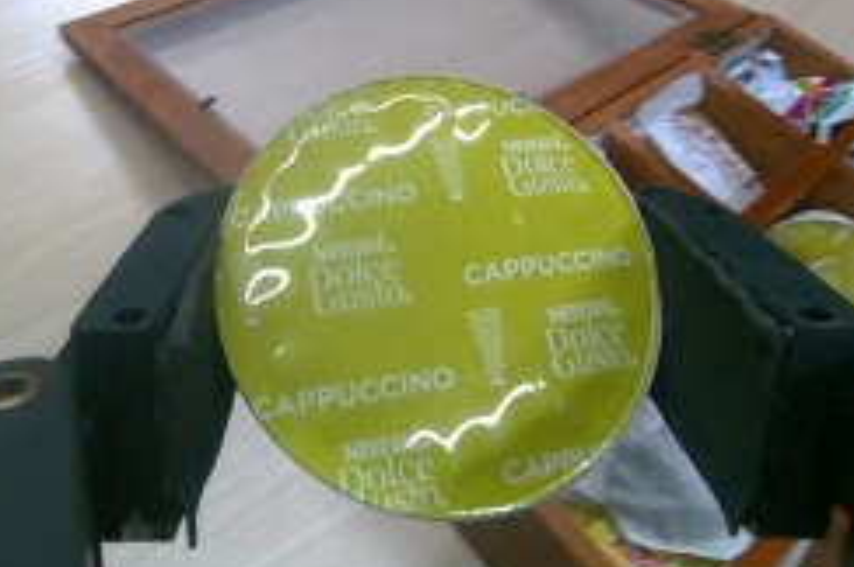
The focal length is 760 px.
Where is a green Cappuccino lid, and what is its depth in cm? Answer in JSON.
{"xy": [439, 292], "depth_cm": 8.4}
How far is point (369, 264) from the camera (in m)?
0.084
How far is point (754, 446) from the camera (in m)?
0.071
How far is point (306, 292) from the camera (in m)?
0.083
